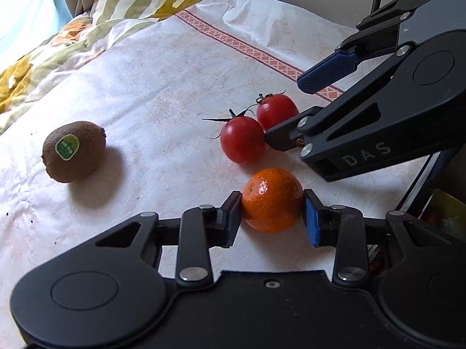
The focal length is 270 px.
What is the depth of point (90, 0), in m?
0.924
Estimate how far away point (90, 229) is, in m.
0.159
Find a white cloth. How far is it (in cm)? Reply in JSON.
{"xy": [150, 90], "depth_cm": 25.6}
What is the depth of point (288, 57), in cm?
27.1
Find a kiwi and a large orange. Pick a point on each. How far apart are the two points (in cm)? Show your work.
Kiwi: pixel (74, 150), depth ≈ 16.7 cm
Large orange: pixel (271, 202), depth ≈ 12.9 cm
Offset in the image plane ≈ 15.6 cm
Depth offset = 16.7 - 12.9 = 3.8 cm
Straight-line distance = sqrt(offset in the image plane^2 + depth offset^2) = sqrt(15.6^2 + 3.8^2) = 16.1 cm
